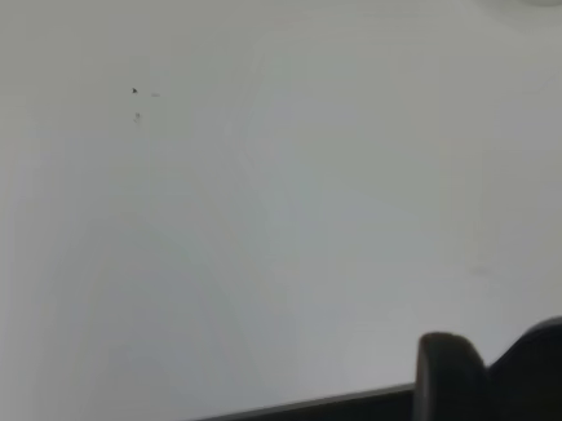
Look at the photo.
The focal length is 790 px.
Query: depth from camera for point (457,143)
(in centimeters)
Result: Its depth is about 54.9 centimeters.
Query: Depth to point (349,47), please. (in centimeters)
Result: Roughly 58.5 centimeters.
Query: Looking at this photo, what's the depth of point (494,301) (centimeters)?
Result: Close to 49.9 centimeters.
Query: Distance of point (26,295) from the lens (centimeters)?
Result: 50.3 centimeters.
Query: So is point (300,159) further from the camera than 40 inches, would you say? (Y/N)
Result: N
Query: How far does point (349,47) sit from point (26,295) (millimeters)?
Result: Looks like 286 millimeters.
